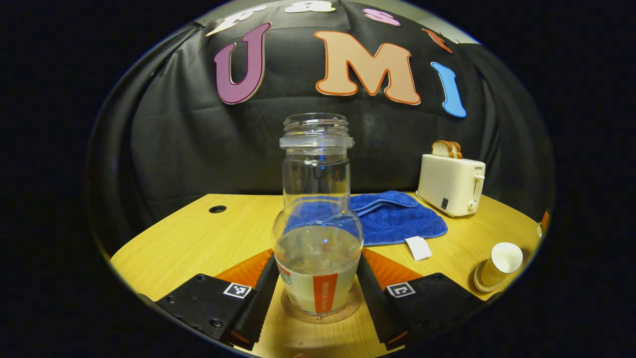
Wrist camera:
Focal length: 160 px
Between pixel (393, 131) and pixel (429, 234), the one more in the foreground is pixel (429, 234).
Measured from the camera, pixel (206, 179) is 44 centimeters away.
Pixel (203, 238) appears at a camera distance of 23 centimeters.
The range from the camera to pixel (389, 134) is 41 centimeters.
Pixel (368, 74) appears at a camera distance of 34 centimeters.
